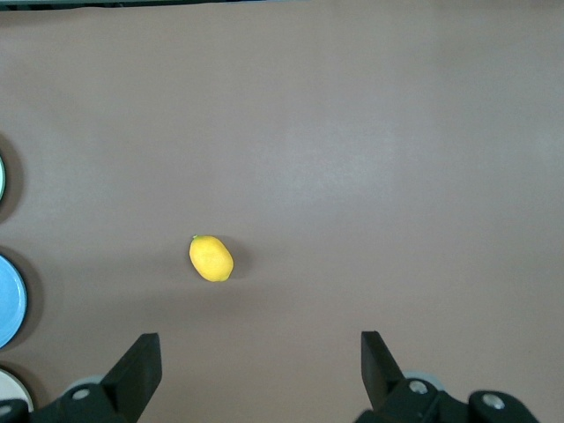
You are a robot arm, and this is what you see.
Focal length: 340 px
pixel (x=457, y=107) distance from lens: 62.1 centimeters.
yellow lemon pixel: (x=211, y=257)
